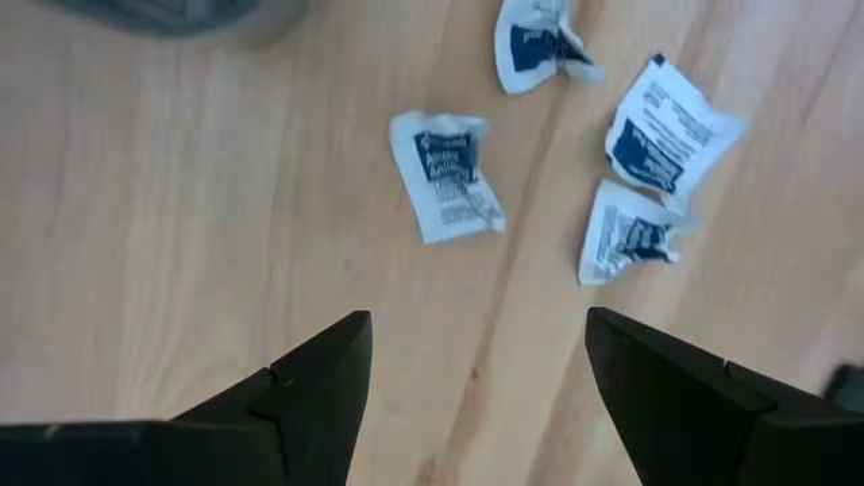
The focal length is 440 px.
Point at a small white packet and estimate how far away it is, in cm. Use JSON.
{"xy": [434, 139], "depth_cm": 15.8}
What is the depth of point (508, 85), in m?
0.16
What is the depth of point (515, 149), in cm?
16.6
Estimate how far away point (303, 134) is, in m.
0.15
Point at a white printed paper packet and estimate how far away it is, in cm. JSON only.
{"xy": [635, 228], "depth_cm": 18.3}
